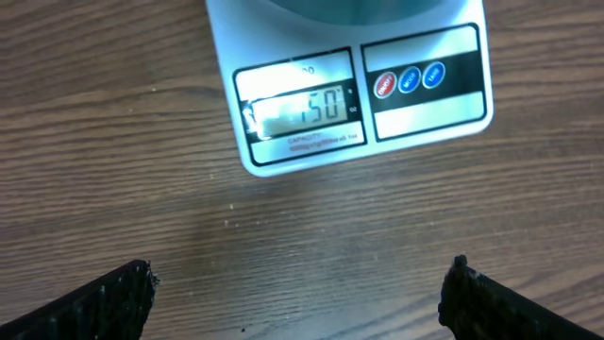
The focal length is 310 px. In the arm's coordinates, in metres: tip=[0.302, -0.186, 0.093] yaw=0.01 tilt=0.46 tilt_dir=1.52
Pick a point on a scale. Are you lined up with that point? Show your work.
Scale: pixel (357, 75)
Going straight down, the gripper lands at: (296, 223)
Offset right in the picture ≈ 0.033 m
Offset up in the picture ≈ 0.088 m
Picture right, in the arm's axes = (cos(yaw), sin(yaw)) = (cos(0.01), sin(0.01)) = (1.000, 0.010)
Picture up, in the arm's axes = (-sin(yaw), cos(yaw)) = (-0.010, 1.000)
Move = offset right · picture right + offset up · picture up = 0.033 · (1.000, 0.010) + 0.088 · (-0.010, 1.000) = (0.032, 0.088) m
Goal = tip + move = (0.302, -0.186) + (0.032, 0.088) = (0.334, -0.098) m
Distance to move = √(0.032² + 0.088²) = 0.094 m
Lined up (within 0.02 m)? 0.094 ≥ 0.02, so no
